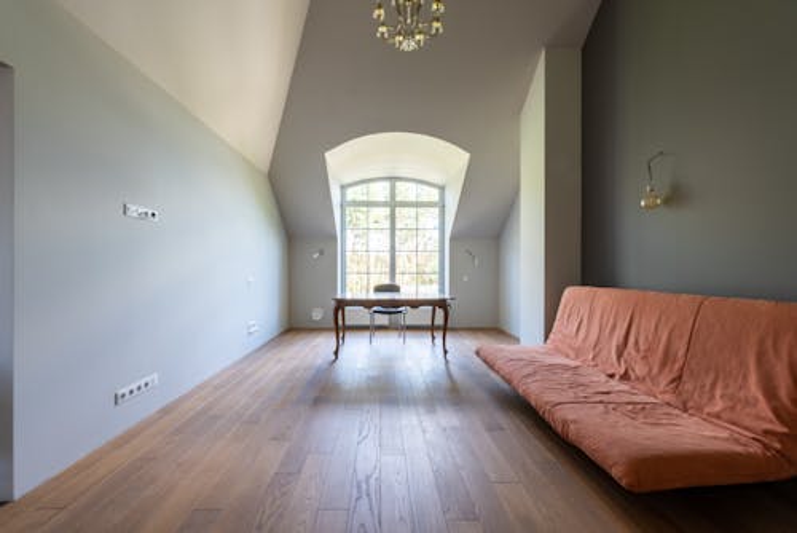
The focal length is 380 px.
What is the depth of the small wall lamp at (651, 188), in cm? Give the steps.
Opposite edges: (657, 151), (652, 208)
Real size ≈ 38.0 cm
Size in pixels = sqrt((657 - 652)^2 + (208 - 151)^2) = 57 px
Depth = focal length * real size / size in pixels = 380 * 38.0 / 57 = 253.3 cm
